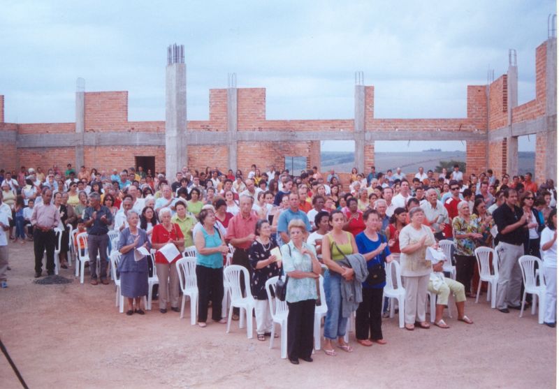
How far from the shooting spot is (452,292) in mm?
7535

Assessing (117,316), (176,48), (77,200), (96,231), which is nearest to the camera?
(117,316)

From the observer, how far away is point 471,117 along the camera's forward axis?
21.2 m

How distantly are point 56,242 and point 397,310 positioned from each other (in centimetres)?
661

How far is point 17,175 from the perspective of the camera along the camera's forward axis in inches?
830

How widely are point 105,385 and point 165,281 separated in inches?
107

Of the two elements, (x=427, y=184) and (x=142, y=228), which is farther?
(x=427, y=184)

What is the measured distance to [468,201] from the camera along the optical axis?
10703mm

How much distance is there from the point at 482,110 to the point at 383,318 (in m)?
15.4

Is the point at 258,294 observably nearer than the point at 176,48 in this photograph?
Yes

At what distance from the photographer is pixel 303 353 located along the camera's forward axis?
611cm

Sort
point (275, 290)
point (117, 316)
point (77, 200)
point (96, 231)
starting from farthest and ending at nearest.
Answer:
1. point (77, 200)
2. point (96, 231)
3. point (117, 316)
4. point (275, 290)

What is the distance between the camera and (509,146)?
18.1 meters

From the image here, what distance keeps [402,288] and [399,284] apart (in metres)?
0.06

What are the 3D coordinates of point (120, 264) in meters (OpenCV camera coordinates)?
(-2.21, 0.97, 7.96)

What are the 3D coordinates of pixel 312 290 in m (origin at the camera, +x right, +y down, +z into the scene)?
(0.35, 1.02, 6.06)

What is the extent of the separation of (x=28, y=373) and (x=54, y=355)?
50 centimetres

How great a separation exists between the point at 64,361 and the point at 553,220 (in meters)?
6.02

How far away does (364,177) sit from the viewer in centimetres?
1928

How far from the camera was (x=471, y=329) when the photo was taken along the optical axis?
282 inches

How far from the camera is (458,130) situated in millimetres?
21188

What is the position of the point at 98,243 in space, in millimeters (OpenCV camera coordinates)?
(-3026, 819, 9602)

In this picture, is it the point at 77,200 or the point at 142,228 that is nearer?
the point at 142,228
